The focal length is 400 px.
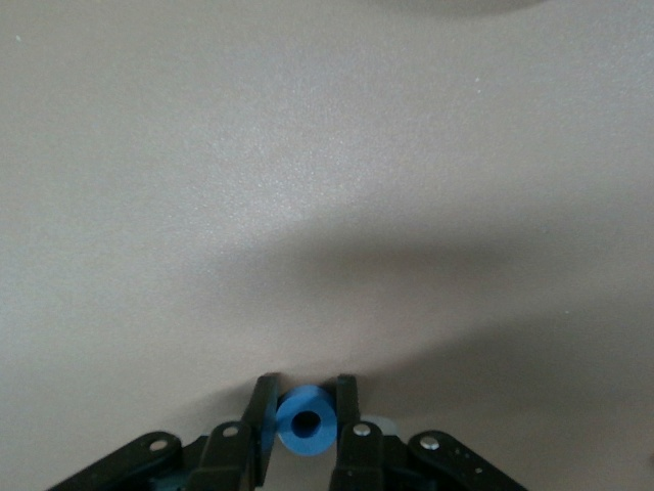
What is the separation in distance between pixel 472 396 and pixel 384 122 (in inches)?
4.34

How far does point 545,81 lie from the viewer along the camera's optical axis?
0.468 feet

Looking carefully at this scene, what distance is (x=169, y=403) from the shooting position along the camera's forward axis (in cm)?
16.0

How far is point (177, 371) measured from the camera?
159 mm

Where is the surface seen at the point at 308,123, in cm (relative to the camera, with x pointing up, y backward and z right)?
(4.8, -14.9, -0.8)

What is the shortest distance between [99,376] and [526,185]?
18.4 cm

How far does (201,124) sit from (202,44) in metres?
0.030

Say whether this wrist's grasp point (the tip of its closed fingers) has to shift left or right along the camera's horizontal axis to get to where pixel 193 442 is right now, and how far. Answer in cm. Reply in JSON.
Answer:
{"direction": "left", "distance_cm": 3.1}

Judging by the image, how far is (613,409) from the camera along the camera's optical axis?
5.94 inches

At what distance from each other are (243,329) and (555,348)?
0.395 feet

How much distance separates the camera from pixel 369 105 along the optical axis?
5.78 inches

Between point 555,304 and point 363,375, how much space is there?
0.078 meters

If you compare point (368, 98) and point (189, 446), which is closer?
point (189, 446)

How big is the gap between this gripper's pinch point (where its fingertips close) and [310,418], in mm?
10

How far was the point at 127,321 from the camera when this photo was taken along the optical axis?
0.158m

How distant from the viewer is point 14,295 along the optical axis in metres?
0.160

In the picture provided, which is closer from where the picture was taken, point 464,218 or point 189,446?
point 189,446

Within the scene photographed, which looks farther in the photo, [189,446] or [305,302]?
[305,302]

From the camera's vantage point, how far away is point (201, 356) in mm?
158

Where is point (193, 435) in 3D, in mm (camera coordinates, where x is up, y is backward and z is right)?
(-75, -160, -56)

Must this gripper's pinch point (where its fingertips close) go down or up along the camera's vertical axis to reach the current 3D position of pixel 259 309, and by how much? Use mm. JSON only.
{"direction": "up", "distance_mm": 39}

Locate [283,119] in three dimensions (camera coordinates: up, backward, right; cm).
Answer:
(4.9, -14.9, -1.8)

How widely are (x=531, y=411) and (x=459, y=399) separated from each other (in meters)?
0.028

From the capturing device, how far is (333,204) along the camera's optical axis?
15.0cm

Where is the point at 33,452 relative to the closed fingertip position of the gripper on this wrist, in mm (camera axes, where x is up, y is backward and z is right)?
(-22, 0, -114)
